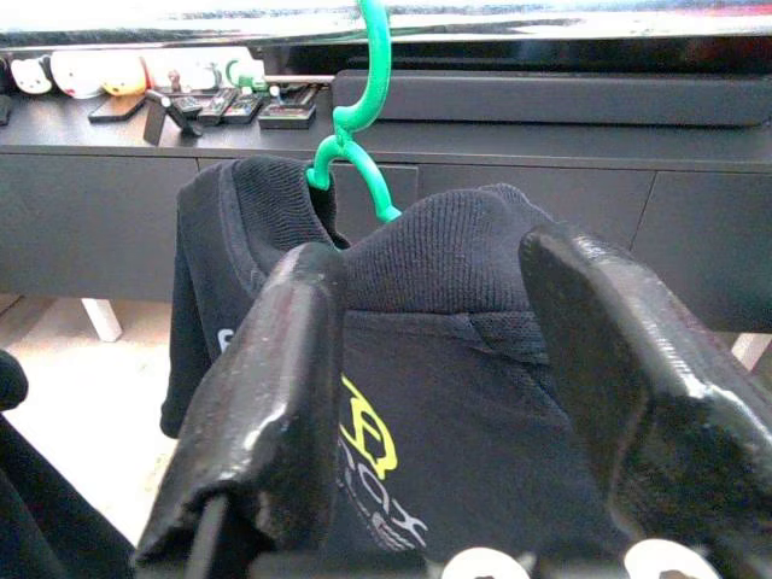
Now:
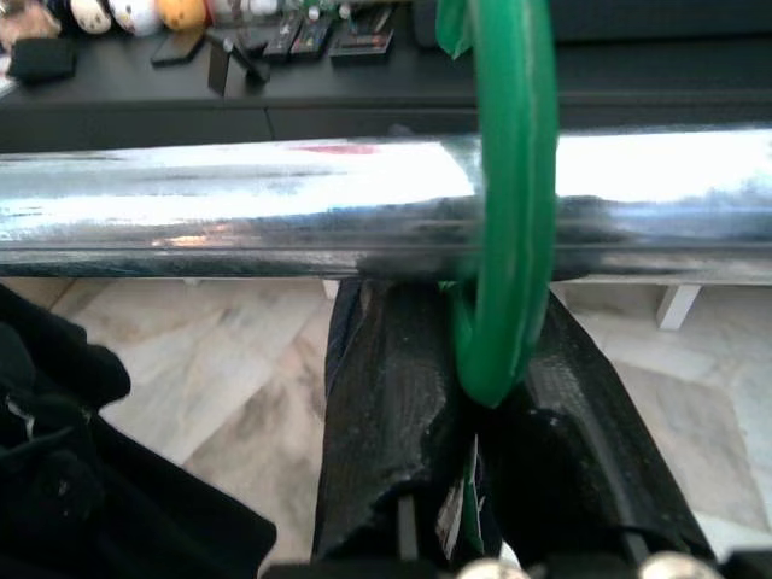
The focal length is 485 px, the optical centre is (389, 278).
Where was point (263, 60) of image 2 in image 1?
[198, 121]
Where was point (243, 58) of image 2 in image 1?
[179, 116]
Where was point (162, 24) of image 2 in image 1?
[102, 90]
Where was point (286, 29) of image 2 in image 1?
[220, 99]
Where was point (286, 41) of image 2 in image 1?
[220, 107]
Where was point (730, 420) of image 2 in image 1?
hidden
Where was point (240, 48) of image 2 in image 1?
[177, 108]
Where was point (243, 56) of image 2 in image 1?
[179, 114]
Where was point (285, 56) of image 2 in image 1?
[218, 117]
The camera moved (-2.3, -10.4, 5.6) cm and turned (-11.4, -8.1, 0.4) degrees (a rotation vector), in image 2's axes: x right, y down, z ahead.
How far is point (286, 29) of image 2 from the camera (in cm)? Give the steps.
Same point in image 1: (220, 99)
Lens distortion: small
With the camera's turn undone = (220, 99) rotated by (11.4, 8.1, -0.4) degrees = (280, -10)
Shift in y = -10 - 29 = -39 px
Pixels from centre = -10 - 278 = -288 px
Depth = (focal length * move down - pixels from centre * move ahead) / shift = (485 * (-10.4) - (-288) * 5.6) / (-39) = (-5044 - (-1612.8)) / (-39) = -3431.2 / (-39) = 88.0 cm
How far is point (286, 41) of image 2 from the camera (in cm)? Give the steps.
Same point in image 1: (220, 107)
Lens distortion: small
With the camera's turn undone = (220, 107) rotated by (11.4, 8.1, -0.4) degrees = (280, -1)
Shift in y = -1 - 41 = -42 px
Pixels from centre = -1 - 278 = -279 px
Depth = (focal length * move down - pixels from centre * move ahead) / shift = (485 * (-10.4) - (-279) * 5.6) / (-42) = (-5044 - (-1562.4)) / (-42) = -3481.6 / (-42) = 82.9 cm
